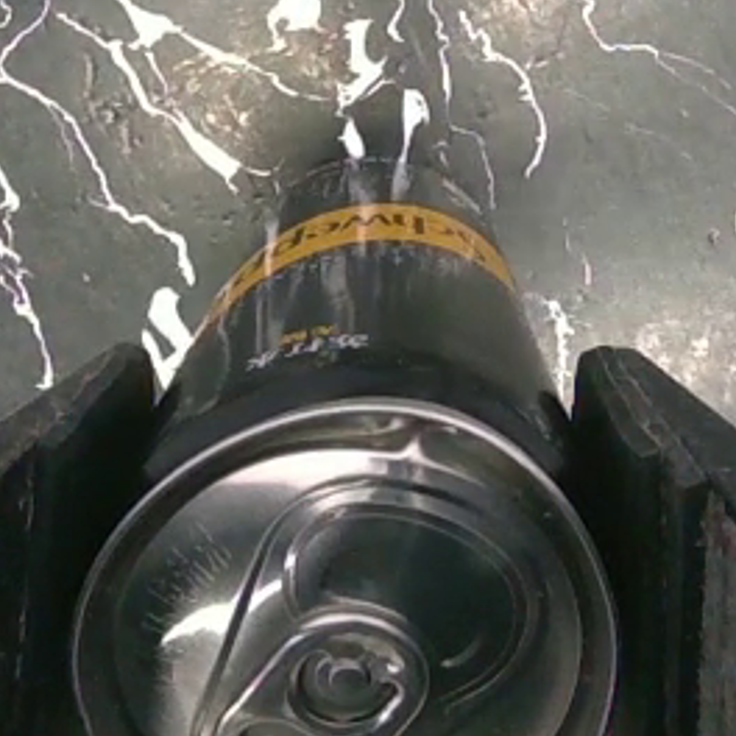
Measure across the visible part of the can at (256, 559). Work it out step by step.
Real size ≈ 4.8 cm
Opposite edges: (79, 605), (565, 480)
Apparent size = sqrt((565 - 79)^2 + (605 - 480)^2) = 502 px
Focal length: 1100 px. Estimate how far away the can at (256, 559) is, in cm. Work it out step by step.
Distance from the camera = focal length * real size / apparent size = 1100 * 4.8 / 502 = 10.5 cm
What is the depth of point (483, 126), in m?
0.252
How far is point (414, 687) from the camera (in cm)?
10.4
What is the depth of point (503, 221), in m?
0.256
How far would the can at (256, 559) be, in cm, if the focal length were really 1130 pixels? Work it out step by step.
Distance from the camera = focal length * real size / apparent size = 1130 * 4.8 / 502 = 10.8 cm
